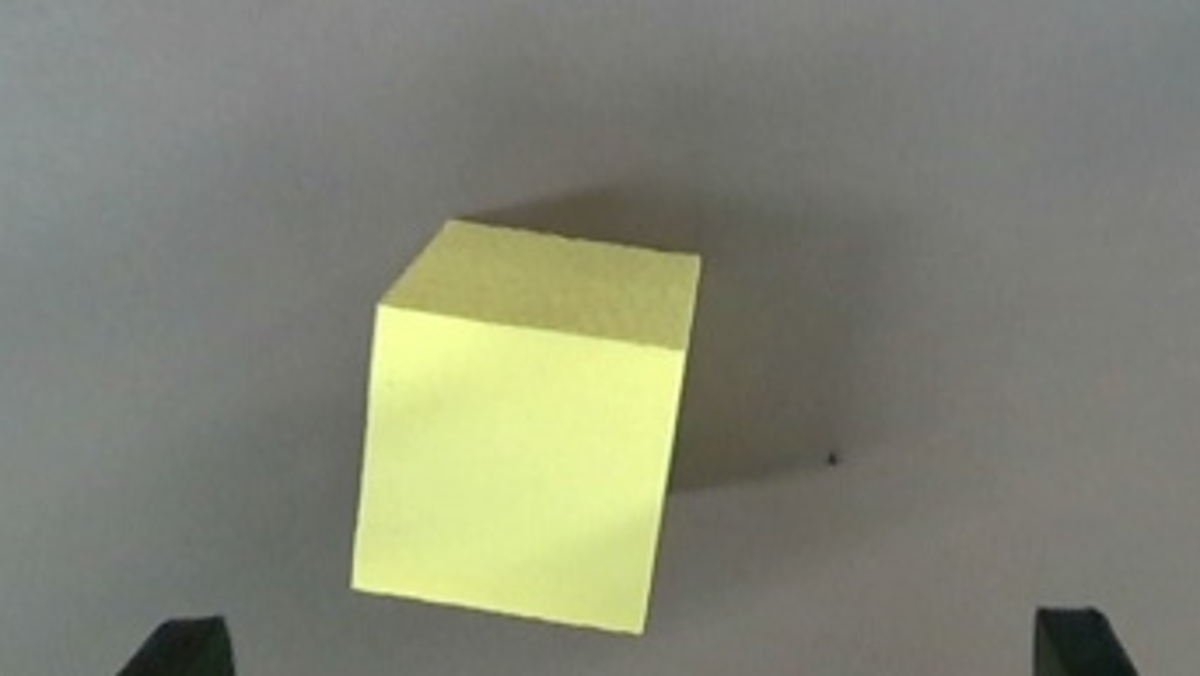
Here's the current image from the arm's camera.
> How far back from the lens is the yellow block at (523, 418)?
26 cm.
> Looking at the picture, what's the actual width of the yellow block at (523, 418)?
6 cm.
